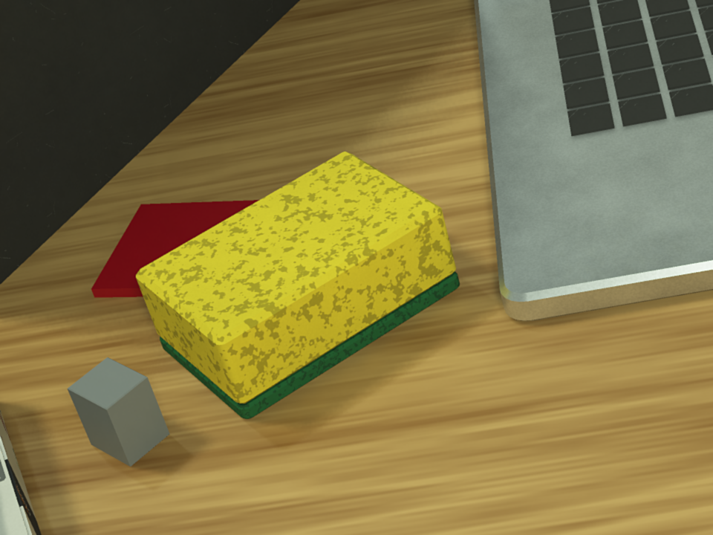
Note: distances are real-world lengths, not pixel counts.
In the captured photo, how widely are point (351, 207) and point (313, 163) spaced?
0.098 m

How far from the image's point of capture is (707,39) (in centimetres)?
67.0

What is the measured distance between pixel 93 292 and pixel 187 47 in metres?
0.142

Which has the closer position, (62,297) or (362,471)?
(362,471)

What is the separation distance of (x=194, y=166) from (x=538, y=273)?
185 millimetres

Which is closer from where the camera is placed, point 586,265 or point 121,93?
point 586,265

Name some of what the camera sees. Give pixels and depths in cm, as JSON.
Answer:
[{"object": "block", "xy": [119, 411], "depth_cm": 55.5}]

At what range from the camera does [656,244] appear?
57.6cm

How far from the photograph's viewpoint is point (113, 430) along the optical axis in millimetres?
557

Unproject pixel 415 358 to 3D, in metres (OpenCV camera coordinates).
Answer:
(0.020, 0.030, 0.577)

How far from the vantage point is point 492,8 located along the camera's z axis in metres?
0.730

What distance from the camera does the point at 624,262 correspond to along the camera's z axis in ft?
1.878

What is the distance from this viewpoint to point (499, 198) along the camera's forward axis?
61.9 cm

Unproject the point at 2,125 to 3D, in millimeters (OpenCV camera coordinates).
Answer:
(-133, -53, 658)

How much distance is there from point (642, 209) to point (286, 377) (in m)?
0.134

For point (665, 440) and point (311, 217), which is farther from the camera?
point (311, 217)

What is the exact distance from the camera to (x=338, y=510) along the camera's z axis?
20.78 inches

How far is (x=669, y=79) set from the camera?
0.653 m
